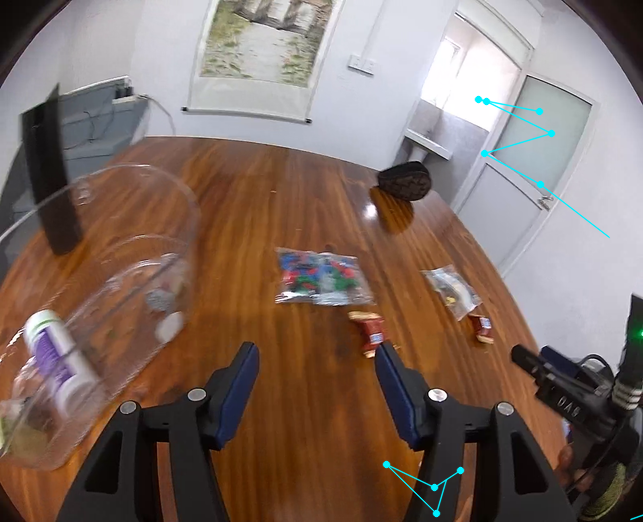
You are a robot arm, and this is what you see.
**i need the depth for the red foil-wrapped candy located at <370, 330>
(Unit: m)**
0.251

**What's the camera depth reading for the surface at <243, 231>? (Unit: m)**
0.329

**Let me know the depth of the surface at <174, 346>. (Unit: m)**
0.196

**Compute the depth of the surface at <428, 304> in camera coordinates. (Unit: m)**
0.334

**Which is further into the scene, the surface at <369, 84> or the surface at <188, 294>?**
surface at <369, 84>

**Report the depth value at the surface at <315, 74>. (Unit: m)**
1.042

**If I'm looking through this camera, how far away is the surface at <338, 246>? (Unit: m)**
0.364

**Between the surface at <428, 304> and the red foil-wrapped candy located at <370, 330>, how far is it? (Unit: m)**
0.136

